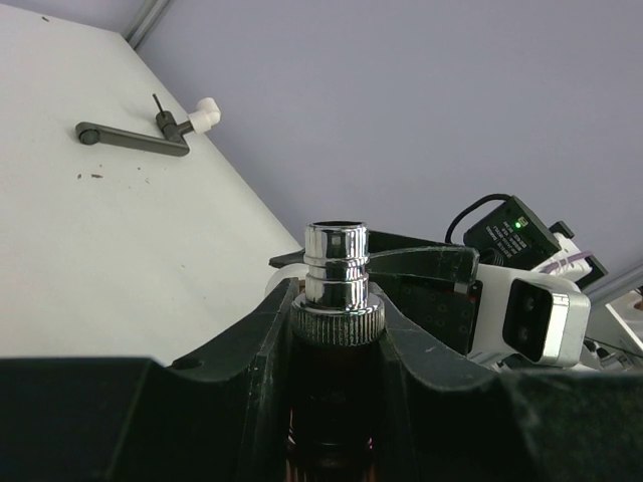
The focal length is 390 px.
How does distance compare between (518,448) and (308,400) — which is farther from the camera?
(308,400)

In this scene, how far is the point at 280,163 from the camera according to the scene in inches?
33.44

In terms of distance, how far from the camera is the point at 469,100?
722 millimetres

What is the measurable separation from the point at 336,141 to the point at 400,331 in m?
0.746

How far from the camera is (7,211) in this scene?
39.2 centimetres

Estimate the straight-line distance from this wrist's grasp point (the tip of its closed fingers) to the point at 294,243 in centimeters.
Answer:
68.8

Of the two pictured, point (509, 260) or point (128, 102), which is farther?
point (128, 102)

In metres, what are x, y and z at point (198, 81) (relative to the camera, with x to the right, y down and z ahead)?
(-0.277, -0.345, 0.841)

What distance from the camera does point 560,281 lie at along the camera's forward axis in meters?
0.224

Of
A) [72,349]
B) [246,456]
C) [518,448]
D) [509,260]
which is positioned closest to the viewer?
[518,448]

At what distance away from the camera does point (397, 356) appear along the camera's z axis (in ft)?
0.262

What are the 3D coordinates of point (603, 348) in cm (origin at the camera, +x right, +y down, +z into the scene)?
(63.1, 24.5, 88.4)

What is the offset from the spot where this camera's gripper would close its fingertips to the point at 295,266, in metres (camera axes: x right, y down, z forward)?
(-0.019, -0.005, 0.076)

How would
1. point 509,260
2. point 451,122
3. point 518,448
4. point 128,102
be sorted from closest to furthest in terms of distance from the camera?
point 518,448, point 509,260, point 128,102, point 451,122

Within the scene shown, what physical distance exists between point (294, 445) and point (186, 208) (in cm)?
56.4

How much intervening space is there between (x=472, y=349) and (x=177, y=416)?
243 millimetres

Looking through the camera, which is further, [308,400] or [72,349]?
[72,349]

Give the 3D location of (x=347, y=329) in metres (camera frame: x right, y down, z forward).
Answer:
(0.005, 0.022, 0.098)

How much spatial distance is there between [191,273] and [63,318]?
184 mm

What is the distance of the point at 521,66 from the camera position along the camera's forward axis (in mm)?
685

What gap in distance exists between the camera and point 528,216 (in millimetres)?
290

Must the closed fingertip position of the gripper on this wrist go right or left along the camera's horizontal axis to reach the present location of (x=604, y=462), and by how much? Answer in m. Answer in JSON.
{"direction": "right", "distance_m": 0.020}

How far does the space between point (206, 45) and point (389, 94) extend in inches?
15.66

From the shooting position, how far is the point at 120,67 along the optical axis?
0.719m

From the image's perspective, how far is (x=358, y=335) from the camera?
9.9cm

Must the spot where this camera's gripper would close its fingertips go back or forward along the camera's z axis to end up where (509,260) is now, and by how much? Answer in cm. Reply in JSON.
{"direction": "forward", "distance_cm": 14.9}

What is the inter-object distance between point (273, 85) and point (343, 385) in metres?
0.797
